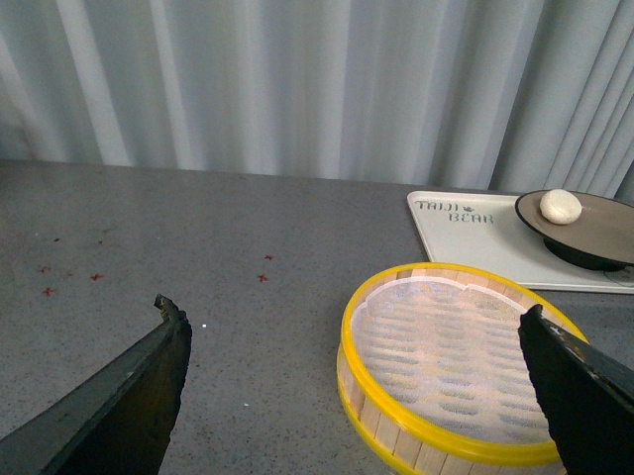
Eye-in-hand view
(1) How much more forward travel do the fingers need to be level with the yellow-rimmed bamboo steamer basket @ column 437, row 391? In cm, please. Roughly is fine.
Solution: 15
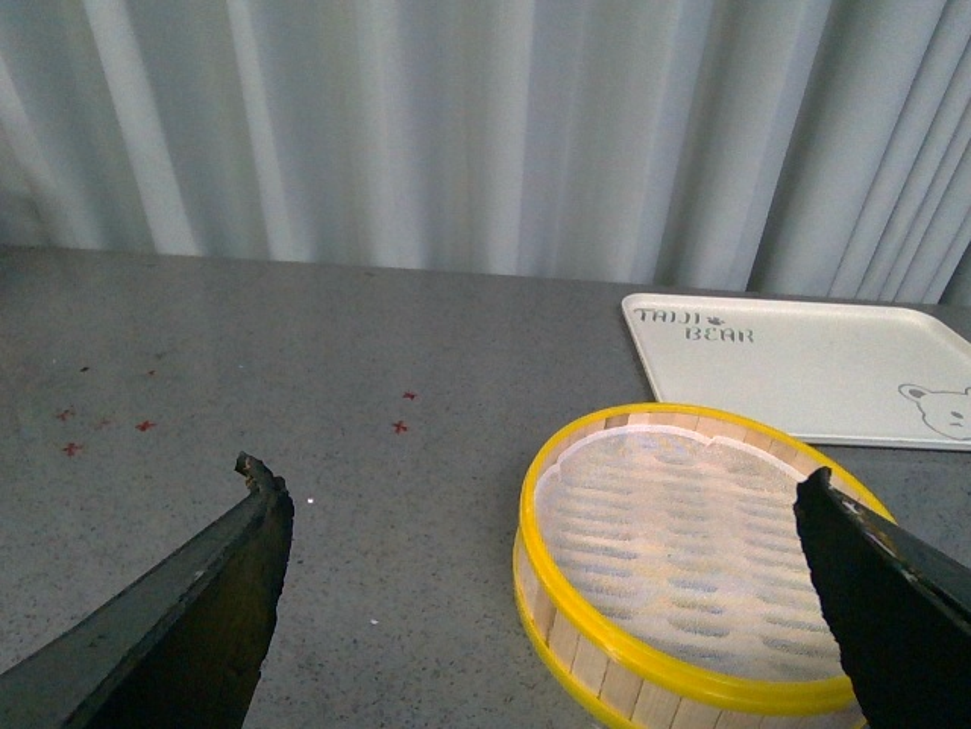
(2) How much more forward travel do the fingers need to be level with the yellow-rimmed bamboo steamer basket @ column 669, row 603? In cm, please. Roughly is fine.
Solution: 15
